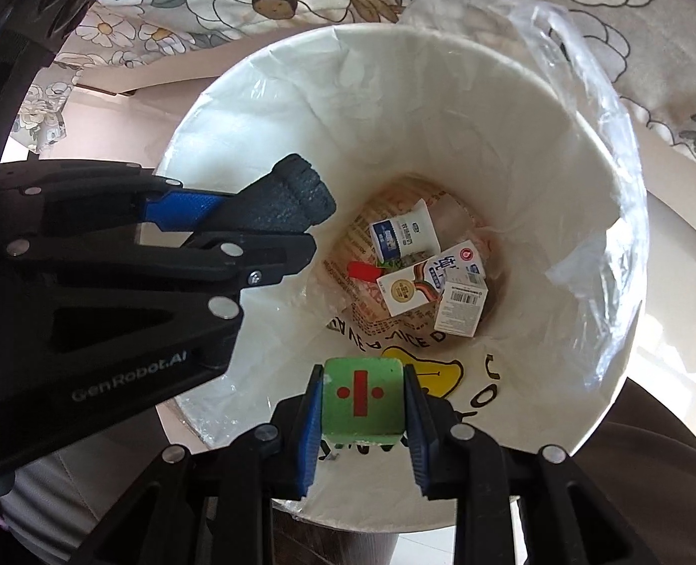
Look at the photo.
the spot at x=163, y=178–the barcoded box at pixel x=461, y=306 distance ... 27cm.
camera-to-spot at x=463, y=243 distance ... 32cm.
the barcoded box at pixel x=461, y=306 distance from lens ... 29cm.
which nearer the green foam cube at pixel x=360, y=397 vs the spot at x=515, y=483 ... The spot at x=515, y=483.
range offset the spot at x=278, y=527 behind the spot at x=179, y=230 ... 8cm.
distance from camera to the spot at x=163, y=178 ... 11cm.
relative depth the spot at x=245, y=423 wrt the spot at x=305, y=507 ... 3cm.
